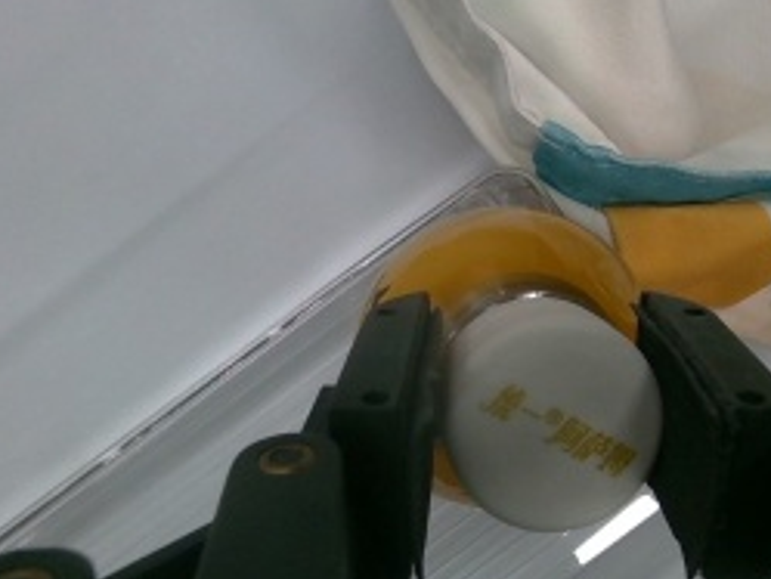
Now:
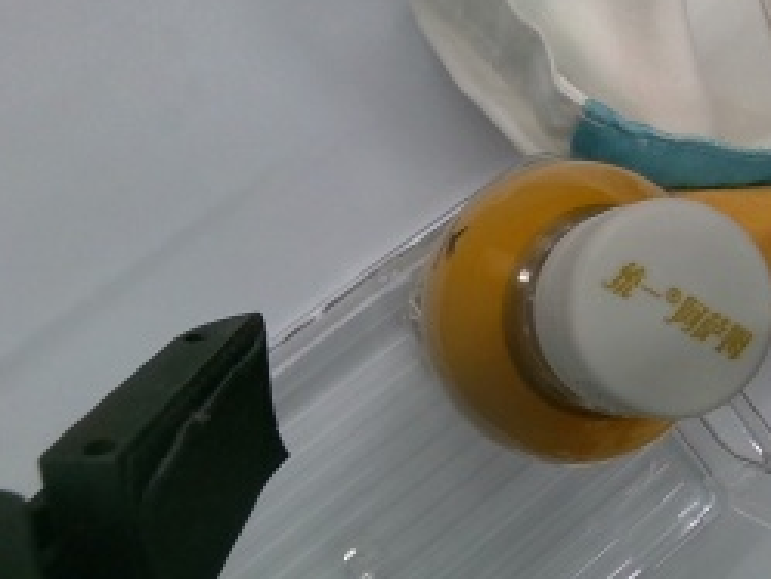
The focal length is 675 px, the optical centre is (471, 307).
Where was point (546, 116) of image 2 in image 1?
[508, 128]
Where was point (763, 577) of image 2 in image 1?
hidden
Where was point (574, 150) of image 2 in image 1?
[536, 164]
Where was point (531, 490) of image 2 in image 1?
hidden
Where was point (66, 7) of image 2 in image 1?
out of view
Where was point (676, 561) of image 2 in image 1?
[646, 536]
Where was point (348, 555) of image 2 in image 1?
hidden
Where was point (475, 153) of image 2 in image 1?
[454, 134]
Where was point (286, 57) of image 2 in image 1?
[256, 33]
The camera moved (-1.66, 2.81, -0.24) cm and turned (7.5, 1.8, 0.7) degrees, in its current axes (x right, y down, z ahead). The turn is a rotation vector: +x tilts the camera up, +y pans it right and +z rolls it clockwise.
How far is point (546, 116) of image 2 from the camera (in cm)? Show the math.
Same point in image 1: (508, 128)
Lens distortion: small
Without the rotation = (508, 128) rotated by (-7.5, -1.8, -0.7) degrees = (484, 220)
Parallax in y = 220 - 116 = 104 px
Pixels from centre = 220 - 307 = -87 px
Depth = (focal length * move down - pixels from centre * move ahead) / parallax = (675 * 2.81 - (-87) * (-0.24)) / 104 = (1896.75 - 20.88) / 104 = 1875.87 / 104 = 18.0 cm
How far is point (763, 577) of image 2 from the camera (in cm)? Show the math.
Same point in image 1: hidden, so can't triangulate
Depth by eye: about 27.2 cm
